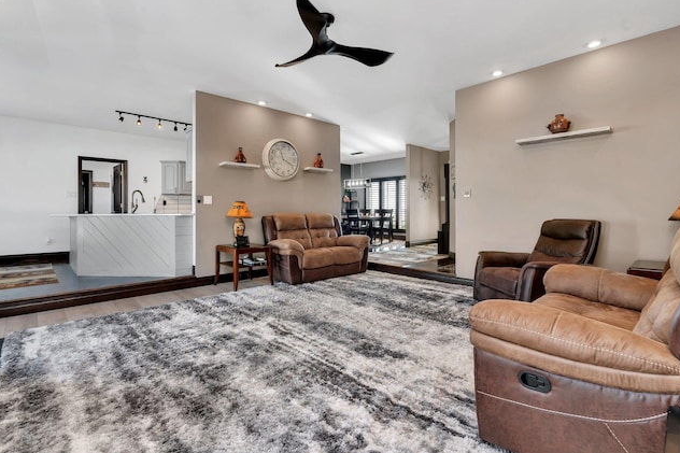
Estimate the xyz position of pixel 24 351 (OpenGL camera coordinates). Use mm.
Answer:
(-2319, -916, -2475)

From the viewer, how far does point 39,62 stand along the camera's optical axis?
375cm

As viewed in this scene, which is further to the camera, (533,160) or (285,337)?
(533,160)

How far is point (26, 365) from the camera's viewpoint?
88.1 inches

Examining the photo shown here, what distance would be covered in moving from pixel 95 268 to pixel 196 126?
2491mm

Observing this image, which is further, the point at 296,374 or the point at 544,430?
the point at 296,374

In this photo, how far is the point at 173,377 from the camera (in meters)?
2.09

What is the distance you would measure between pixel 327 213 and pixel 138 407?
14.8ft

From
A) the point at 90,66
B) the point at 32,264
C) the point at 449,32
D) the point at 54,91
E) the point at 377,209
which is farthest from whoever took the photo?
the point at 377,209

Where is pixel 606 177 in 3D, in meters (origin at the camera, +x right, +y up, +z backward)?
(2.85, 0.53, -3.59)

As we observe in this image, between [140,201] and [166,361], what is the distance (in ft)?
20.0

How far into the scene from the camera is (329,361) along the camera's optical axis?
230cm

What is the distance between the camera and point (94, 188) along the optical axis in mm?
9155

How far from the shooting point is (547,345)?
123 centimetres

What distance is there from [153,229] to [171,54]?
2400 millimetres

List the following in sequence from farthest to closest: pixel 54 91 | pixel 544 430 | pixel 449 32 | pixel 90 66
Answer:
pixel 54 91, pixel 90 66, pixel 449 32, pixel 544 430

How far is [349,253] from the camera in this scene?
508 cm

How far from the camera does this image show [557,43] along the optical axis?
3.47 meters

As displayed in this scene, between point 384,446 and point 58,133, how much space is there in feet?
25.5

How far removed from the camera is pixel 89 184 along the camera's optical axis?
846 cm

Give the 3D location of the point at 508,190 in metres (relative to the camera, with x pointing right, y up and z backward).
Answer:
(2.16, 0.46, -4.31)

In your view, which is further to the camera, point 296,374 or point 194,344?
point 194,344

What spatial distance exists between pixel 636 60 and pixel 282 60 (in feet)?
12.1
